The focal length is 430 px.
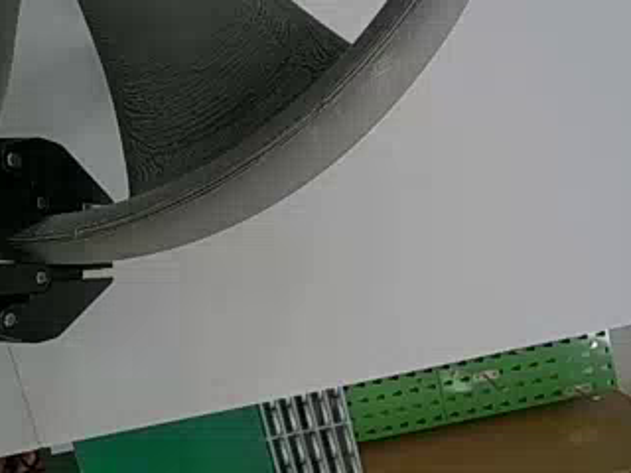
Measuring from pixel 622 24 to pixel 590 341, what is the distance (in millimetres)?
1215

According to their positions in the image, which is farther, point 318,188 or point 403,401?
point 403,401

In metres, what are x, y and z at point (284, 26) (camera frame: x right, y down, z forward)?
(-0.009, -0.062, 0.125)

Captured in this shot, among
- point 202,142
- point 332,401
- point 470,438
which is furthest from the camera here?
point 470,438

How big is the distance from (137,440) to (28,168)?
0.393 m

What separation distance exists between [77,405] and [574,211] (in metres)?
0.415

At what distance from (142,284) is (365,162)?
0.195 metres

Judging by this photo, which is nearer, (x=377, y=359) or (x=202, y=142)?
(x=202, y=142)

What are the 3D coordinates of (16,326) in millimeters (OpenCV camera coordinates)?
(-81, 25, 109)

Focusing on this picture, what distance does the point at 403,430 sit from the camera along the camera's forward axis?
128.4cm

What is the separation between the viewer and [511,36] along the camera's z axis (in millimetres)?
314

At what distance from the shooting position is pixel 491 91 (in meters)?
0.316

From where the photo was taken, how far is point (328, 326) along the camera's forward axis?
1.081 ft

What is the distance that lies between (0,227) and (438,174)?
0.914 feet

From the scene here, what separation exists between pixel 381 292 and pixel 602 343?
49.74 inches

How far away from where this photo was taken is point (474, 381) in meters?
1.279

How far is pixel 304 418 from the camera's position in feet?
3.635

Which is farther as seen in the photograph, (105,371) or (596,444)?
(596,444)

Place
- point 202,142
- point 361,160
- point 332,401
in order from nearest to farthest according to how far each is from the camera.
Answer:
point 202,142 < point 361,160 < point 332,401

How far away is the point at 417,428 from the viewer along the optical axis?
1285 mm

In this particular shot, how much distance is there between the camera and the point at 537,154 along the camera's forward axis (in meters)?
0.321

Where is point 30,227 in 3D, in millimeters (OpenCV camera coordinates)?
(-78, -2, 111)

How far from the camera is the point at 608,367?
129.2 centimetres
